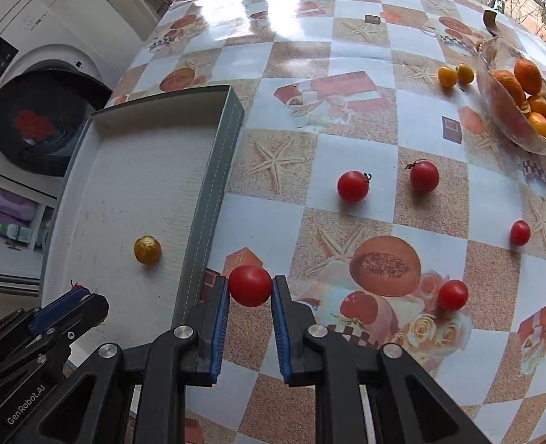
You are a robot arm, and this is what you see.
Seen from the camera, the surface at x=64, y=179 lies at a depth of 8.6 inches.
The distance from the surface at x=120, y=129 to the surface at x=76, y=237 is 5.7 inches.
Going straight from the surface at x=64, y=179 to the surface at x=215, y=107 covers 8.0 inches.
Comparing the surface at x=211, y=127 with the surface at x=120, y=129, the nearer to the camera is the surface at x=211, y=127.
